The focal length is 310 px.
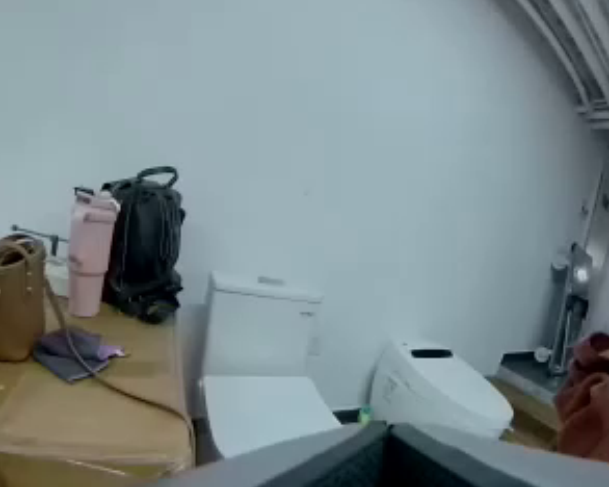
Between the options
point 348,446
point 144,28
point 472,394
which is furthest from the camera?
point 472,394

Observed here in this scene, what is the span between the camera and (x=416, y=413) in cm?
109.1

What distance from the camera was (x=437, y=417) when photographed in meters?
1.020

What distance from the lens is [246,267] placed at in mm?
1157

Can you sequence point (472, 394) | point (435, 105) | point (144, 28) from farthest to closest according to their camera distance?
1. point (435, 105)
2. point (472, 394)
3. point (144, 28)

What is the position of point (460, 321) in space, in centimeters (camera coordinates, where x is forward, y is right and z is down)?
(169.4, 93.1, 47.2)

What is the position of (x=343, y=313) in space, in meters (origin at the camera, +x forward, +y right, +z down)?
(1.353, 0.167, 0.306)

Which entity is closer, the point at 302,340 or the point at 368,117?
the point at 302,340

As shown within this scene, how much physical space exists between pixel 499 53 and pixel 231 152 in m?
1.665

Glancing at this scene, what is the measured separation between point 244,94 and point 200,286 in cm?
66.2

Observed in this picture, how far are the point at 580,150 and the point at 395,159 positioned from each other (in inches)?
88.40

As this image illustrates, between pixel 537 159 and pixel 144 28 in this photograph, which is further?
pixel 537 159

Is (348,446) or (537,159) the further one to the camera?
(537,159)

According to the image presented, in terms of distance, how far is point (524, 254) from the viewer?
190.8cm

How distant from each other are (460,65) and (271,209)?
1.237 metres

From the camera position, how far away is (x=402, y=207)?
54.77 inches

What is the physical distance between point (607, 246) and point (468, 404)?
11.995 feet

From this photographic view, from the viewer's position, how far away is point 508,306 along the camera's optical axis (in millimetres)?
1924

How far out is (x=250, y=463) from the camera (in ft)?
0.256

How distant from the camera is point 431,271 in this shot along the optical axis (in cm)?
152.9

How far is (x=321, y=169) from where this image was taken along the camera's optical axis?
1.213 m

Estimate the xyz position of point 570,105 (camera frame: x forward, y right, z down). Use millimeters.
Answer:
(1937, 2129, -1259)

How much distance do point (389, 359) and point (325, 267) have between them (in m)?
0.530
